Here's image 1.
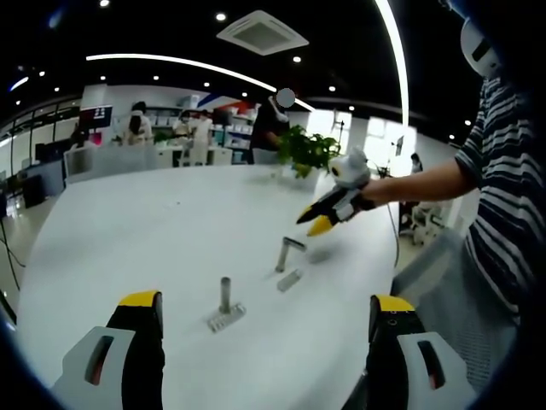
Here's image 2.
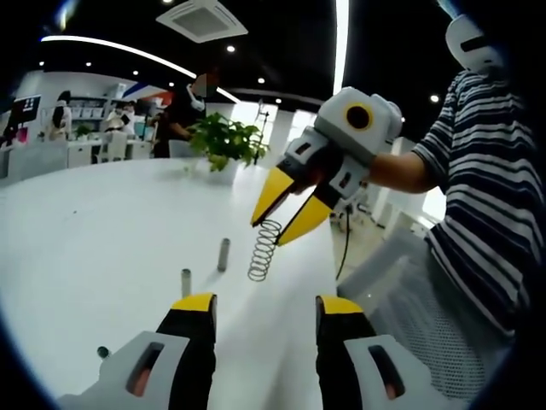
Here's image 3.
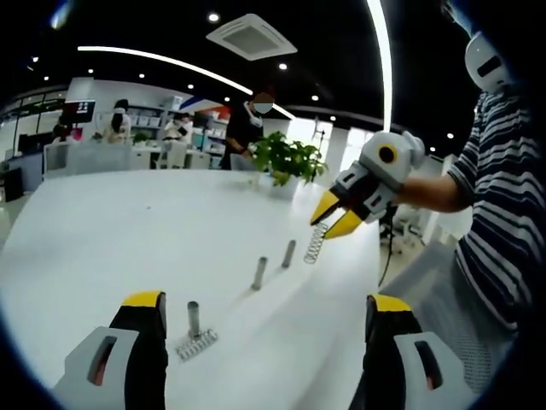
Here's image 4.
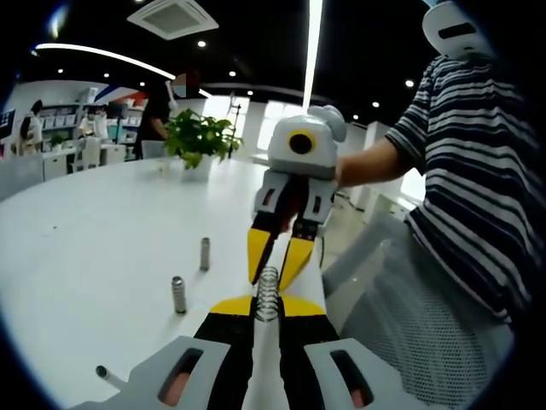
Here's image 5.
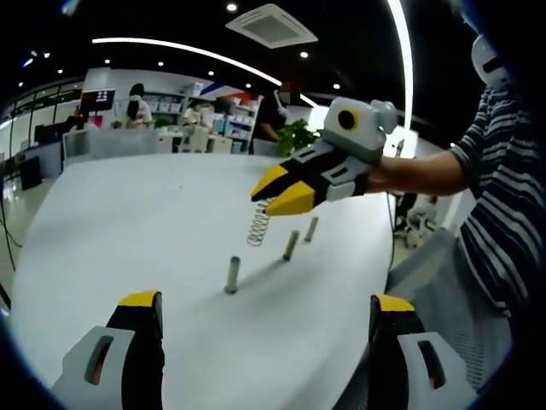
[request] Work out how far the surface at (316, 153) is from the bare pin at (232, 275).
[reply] around 180 mm
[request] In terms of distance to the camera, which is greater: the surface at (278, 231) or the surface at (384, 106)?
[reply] the surface at (278, 231)
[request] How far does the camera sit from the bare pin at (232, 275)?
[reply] around 208 mm
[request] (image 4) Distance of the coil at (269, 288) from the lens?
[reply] around 129 mm
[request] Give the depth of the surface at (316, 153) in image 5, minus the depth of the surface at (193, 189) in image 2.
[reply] -445 mm
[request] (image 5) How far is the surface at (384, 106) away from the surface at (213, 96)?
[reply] around 5641 mm
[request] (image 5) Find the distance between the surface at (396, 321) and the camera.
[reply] around 62 mm
